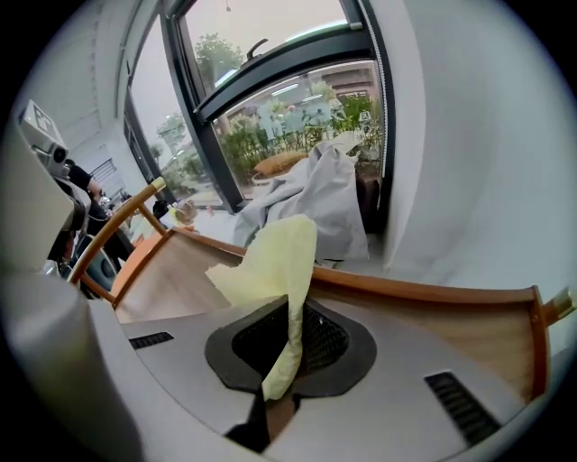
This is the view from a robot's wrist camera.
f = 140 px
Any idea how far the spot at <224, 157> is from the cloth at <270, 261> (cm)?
90.4 cm.
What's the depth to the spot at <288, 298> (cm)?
9.7 cm.
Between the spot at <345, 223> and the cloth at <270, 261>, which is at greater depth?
The spot at <345, 223>.
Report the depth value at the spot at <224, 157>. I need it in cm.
75.1 cm.
